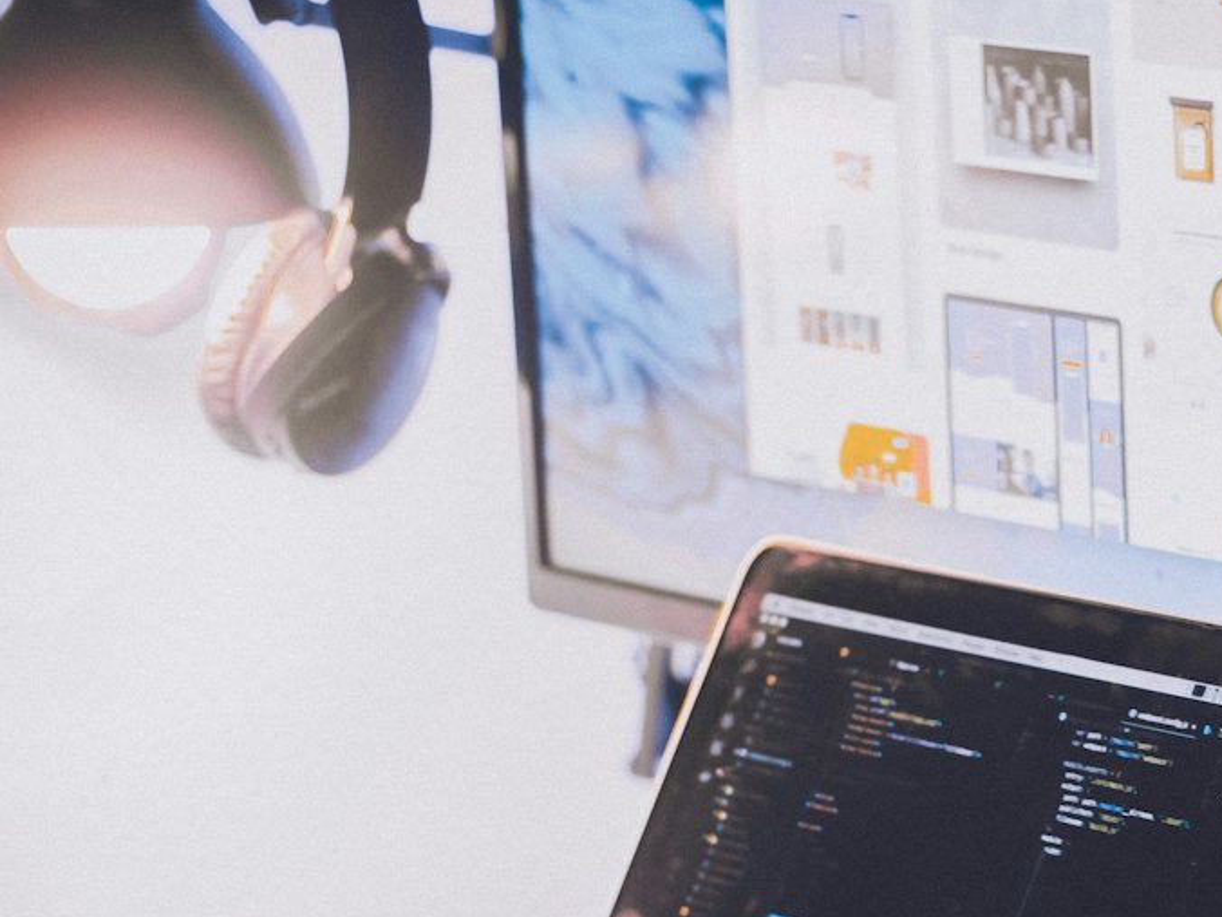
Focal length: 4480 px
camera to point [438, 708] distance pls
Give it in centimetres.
Its depth is about 173.2 centimetres.
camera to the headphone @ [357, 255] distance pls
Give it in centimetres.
Its depth is about 144.5 centimetres.
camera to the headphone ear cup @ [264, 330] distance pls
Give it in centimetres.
Its depth is about 149.1 centimetres.
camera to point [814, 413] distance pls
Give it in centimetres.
Its depth is about 144.8 centimetres.
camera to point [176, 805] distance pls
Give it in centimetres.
Its depth is about 164.4 centimetres.
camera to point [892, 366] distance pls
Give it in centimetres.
Its depth is about 142.2 centimetres.
